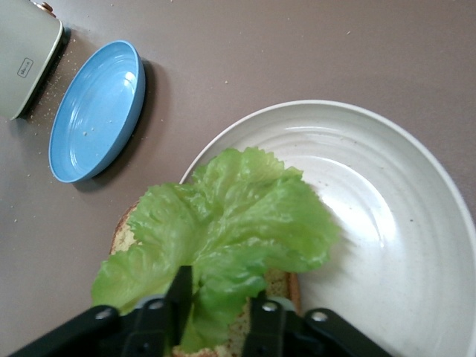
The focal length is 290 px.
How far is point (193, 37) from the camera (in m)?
0.334
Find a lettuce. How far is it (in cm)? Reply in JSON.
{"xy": [239, 216], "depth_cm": 14.4}
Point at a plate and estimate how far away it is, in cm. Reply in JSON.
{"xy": [416, 222], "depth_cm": 15.1}
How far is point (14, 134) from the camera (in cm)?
61.8
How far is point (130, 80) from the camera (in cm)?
37.2
